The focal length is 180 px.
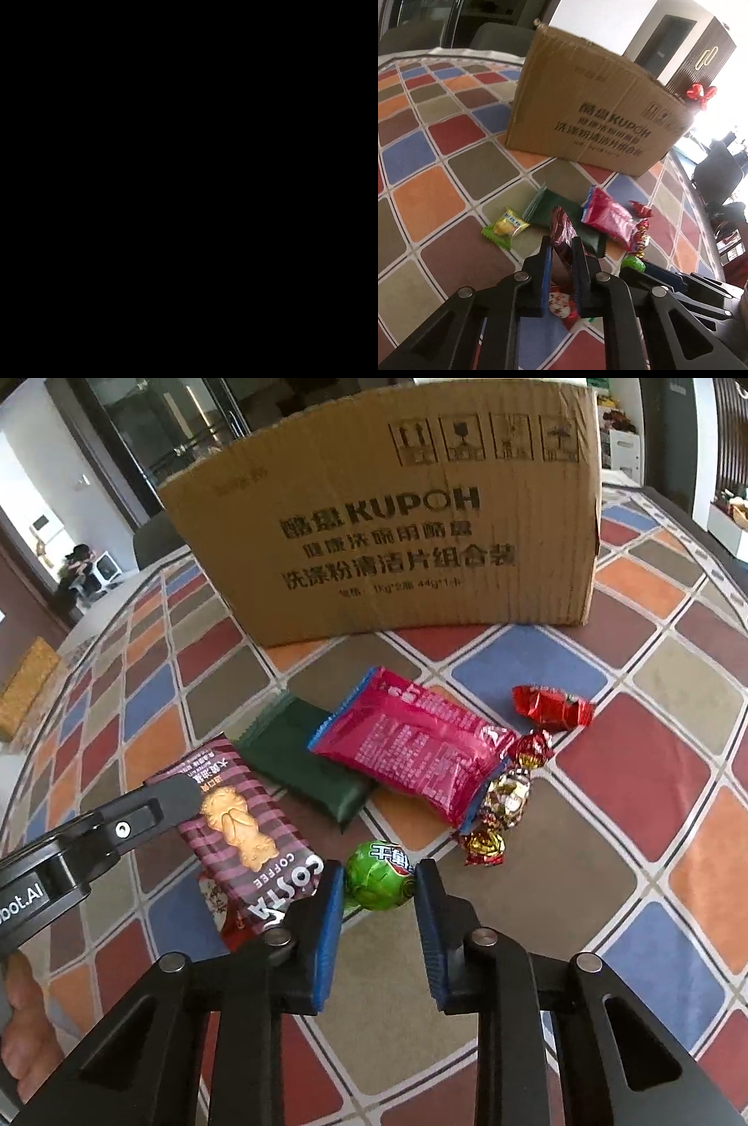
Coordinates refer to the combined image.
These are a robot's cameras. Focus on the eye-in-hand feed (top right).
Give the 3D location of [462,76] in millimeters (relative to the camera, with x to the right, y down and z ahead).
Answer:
(-222, -245, 311)

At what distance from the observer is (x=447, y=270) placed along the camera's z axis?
0.394ft

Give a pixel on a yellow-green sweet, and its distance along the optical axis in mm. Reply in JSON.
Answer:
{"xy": [507, 227], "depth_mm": 151}

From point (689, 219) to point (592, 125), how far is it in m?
0.284

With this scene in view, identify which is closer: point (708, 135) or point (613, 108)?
point (613, 108)

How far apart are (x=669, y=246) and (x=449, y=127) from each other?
1.210 ft

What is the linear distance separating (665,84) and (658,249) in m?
2.648

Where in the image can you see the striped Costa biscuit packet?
(562, 228)

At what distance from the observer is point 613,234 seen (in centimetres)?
18.8

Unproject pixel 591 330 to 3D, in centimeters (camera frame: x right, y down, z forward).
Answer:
(2.8, 13.7, 13.2)

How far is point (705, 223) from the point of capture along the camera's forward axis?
0.331m

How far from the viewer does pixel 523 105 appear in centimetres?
17.6

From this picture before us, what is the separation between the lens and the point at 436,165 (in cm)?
17.3

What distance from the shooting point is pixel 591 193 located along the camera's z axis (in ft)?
0.688

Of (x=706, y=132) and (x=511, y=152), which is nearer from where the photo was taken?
(x=511, y=152)

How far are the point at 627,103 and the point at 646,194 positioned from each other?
0.168 meters

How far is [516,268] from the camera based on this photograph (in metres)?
0.147

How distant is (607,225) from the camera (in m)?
0.188

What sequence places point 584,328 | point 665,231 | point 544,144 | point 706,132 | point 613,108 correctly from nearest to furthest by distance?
point 584,328 → point 613,108 → point 544,144 → point 665,231 → point 706,132
